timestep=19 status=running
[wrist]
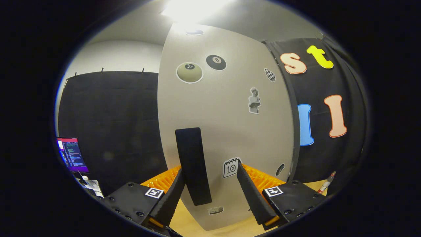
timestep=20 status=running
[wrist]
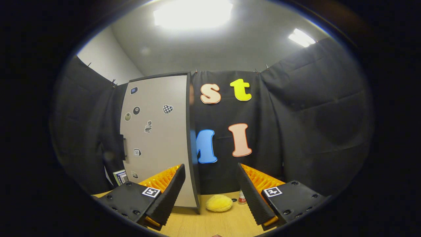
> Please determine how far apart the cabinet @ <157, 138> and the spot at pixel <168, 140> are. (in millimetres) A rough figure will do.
42
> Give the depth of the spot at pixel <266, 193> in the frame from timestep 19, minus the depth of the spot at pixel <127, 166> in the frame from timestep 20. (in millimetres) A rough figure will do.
-259
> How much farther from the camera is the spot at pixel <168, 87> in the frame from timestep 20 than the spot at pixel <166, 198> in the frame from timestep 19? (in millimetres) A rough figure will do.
334
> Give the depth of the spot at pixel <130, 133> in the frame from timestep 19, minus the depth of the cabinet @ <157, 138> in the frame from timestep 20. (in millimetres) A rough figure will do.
358
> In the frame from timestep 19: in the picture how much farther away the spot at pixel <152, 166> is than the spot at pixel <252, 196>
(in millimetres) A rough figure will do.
718
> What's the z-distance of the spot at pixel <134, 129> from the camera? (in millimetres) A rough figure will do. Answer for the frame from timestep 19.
742
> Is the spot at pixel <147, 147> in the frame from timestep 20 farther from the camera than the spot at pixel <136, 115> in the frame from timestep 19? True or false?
False
